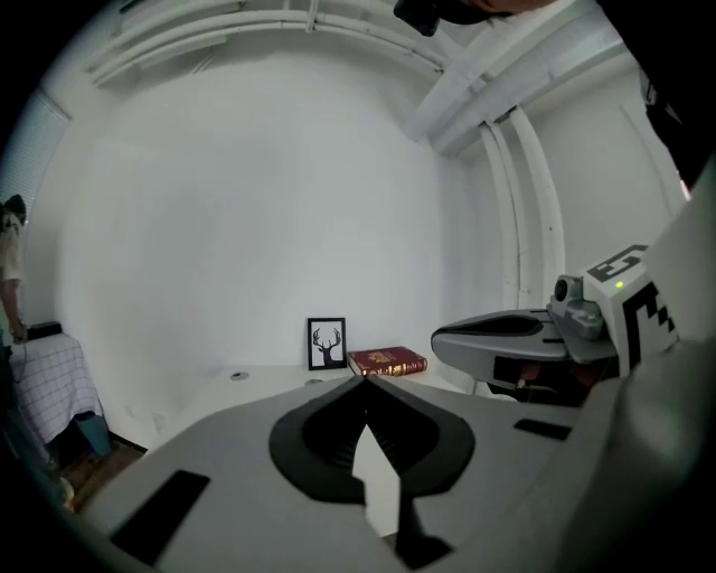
Looking at the surface at (324, 158) and the surface at (285, 387), what sits nearer the lens is the surface at (285, 387).
Comparing the surface at (416, 318) and the surface at (336, 212), the more distant object is the surface at (416, 318).
From the look of it, the surface at (434, 311) is 81.5 centimeters from the camera.
The surface at (492, 283) is at a depth of 84.1 centimeters.
The photo places the surface at (393, 296) at a depth of 74.9 centimeters.
